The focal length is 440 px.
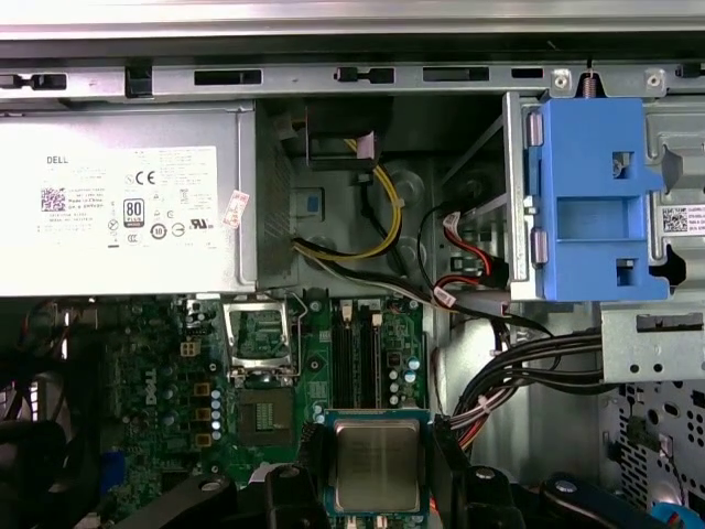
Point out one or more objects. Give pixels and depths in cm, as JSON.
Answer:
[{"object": "open socket", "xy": [266, 413], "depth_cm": 32.0}, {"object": "grey power-supply box", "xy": [122, 211], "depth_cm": 18.2}, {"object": "cpu", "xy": [377, 466], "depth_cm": 14.9}, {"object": "blue drive bracket", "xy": [589, 203], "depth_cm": 17.8}]

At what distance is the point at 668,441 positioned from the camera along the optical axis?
0.915 ft

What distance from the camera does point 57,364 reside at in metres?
0.24

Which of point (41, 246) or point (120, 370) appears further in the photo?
point (120, 370)

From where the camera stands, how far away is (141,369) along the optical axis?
12.64 inches

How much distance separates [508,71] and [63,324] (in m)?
0.30

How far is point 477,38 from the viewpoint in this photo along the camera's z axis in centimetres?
16.9

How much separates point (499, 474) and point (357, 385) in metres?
0.21

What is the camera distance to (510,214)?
177 mm

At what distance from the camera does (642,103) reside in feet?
0.59

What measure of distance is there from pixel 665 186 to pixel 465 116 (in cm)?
9.3

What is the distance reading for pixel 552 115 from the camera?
0.17 m

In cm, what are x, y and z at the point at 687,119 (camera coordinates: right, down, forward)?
(14.2, -6.4, 18.3)

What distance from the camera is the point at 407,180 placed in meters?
0.34

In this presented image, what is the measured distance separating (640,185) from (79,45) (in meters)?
0.23

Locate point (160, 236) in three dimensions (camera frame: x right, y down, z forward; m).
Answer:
(-0.081, -0.014, 0.182)

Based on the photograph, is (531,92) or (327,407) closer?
(531,92)

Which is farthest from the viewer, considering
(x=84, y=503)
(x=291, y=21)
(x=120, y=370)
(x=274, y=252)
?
(x=120, y=370)
